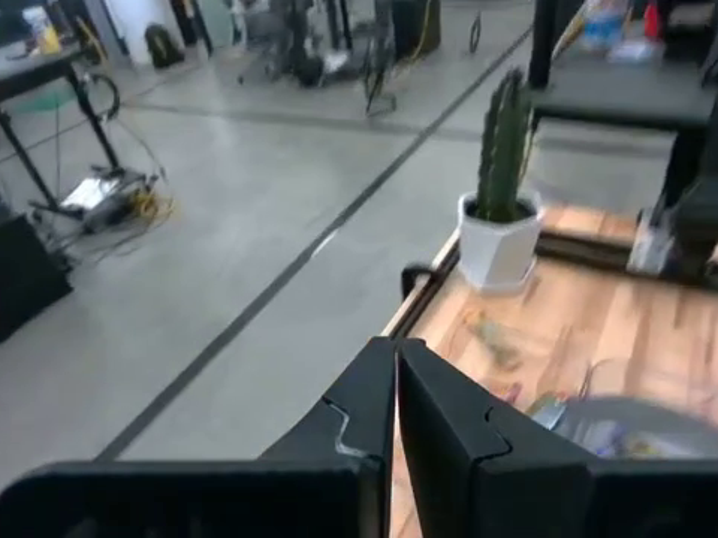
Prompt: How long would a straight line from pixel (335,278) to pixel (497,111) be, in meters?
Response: Straight line: 1.663 m.

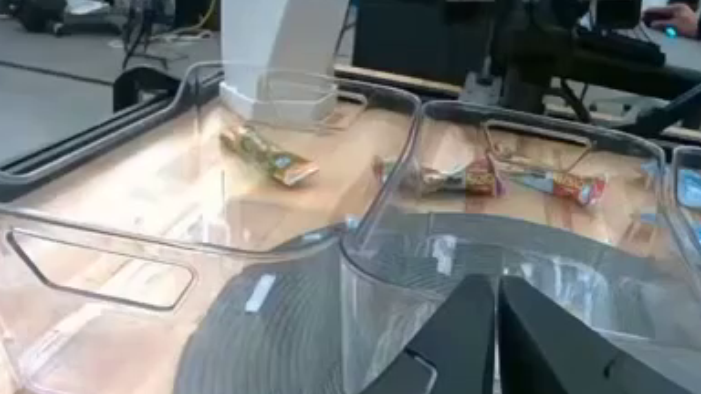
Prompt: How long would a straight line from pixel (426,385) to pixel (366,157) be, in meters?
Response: Straight line: 0.560 m.

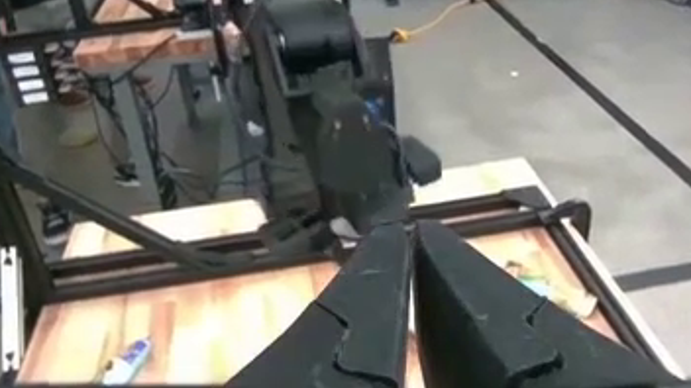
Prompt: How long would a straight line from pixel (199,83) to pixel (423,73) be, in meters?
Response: Straight line: 1.245 m.

